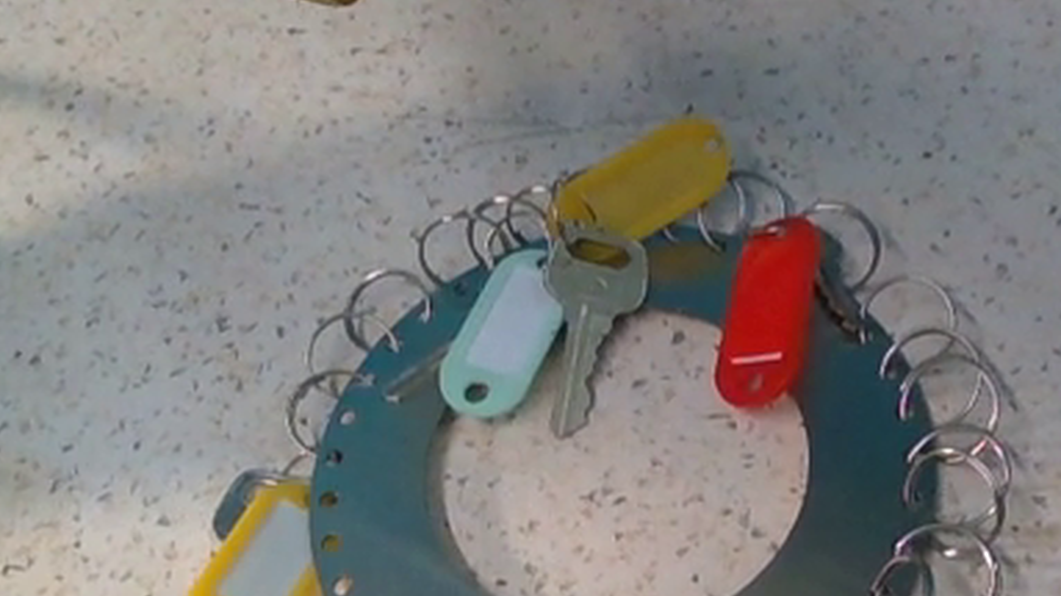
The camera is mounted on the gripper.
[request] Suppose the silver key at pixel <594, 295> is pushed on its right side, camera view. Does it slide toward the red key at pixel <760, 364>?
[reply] no
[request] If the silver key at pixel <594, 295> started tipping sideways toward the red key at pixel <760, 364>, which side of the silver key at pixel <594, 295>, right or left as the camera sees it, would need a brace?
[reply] right
